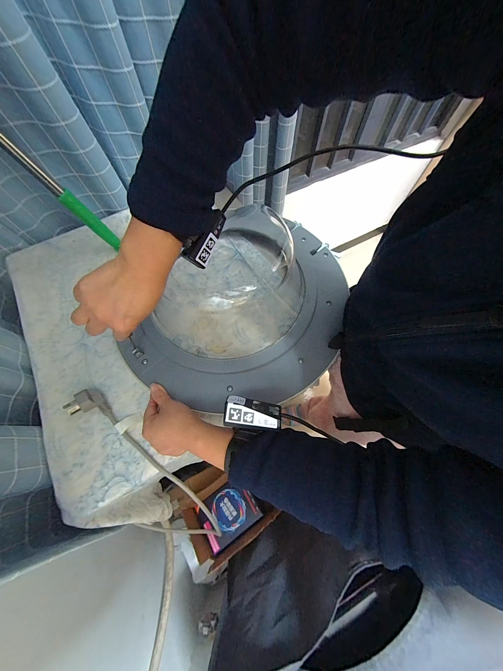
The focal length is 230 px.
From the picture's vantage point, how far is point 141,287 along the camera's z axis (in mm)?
263

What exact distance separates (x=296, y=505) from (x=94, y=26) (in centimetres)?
70.7

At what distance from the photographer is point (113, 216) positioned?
0.588m

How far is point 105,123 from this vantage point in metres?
0.469

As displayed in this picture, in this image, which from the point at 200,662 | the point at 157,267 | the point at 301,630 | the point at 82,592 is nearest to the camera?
the point at 157,267

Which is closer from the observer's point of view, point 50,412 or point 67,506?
point 67,506

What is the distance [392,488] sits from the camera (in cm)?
20.7

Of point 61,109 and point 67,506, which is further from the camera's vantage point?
point 61,109

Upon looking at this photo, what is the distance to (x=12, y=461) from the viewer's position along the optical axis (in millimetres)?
320

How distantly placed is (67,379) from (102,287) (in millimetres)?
282

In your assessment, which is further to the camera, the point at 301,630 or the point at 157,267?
the point at 301,630

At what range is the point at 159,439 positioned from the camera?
329 mm

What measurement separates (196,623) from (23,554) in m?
0.557

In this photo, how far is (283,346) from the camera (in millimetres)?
419

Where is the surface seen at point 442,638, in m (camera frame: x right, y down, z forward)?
(0.194, 0.307, 0.237)

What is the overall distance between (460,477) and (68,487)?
0.497m

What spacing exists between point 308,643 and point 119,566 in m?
0.510

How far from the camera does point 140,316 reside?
0.277 meters

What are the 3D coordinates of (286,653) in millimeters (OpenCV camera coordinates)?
(41, 369, 271)

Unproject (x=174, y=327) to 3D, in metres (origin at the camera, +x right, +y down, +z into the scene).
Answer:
(-0.148, -0.016, 0.446)

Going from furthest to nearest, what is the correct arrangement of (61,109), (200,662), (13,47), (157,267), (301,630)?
1. (200,662)
2. (61,109)
3. (13,47)
4. (301,630)
5. (157,267)

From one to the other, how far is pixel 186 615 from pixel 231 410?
758 millimetres

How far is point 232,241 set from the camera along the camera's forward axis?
55.1 centimetres
